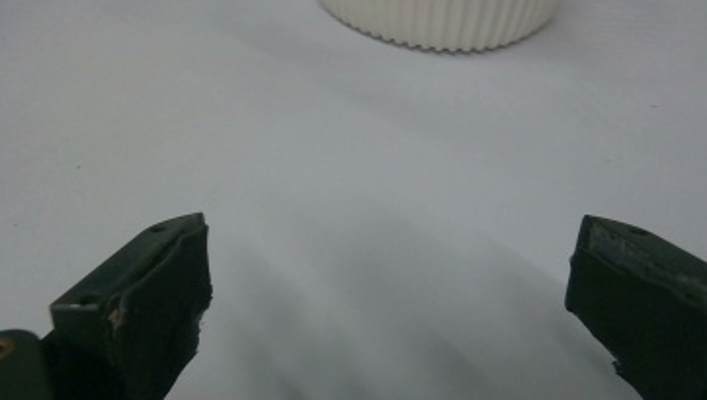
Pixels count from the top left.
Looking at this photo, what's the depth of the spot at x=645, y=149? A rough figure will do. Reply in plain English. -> The camera is separated from the spot at x=645, y=149 by 7in.
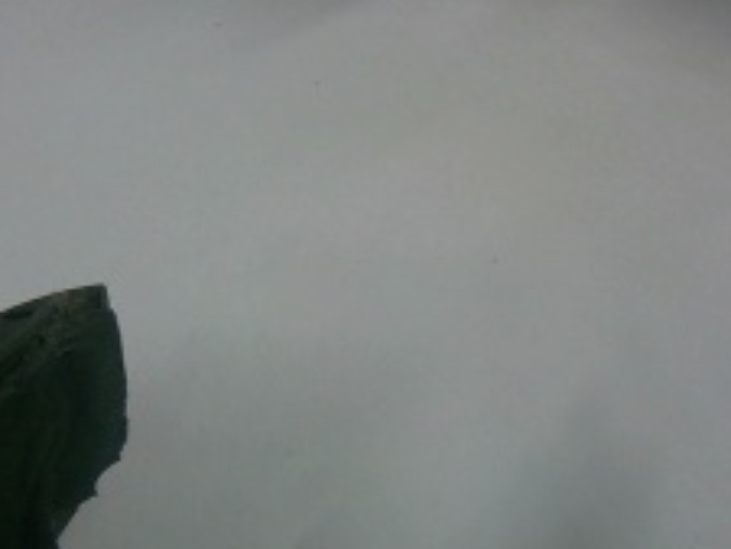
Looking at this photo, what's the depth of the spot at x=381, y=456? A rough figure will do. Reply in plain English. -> The camera is separated from the spot at x=381, y=456 by 6in.
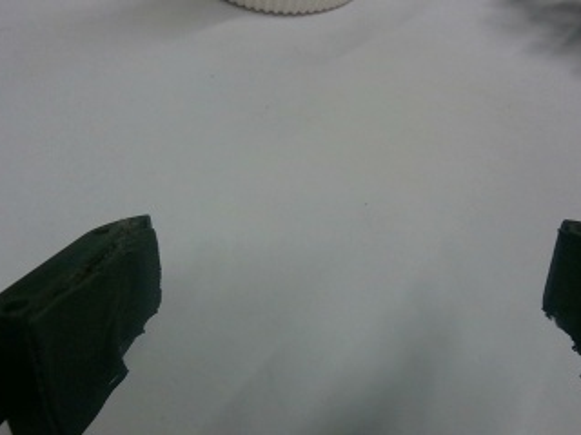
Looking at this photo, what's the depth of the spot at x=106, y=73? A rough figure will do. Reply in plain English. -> The camera is separated from the spot at x=106, y=73 by 9in.
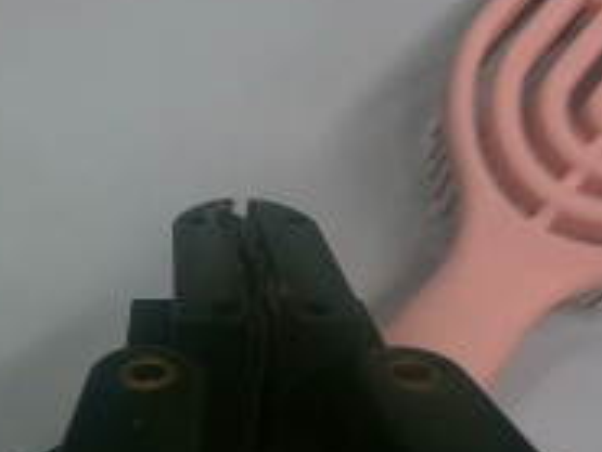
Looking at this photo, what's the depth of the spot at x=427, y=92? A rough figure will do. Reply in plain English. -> The camera is separated from the spot at x=427, y=92 by 8in.
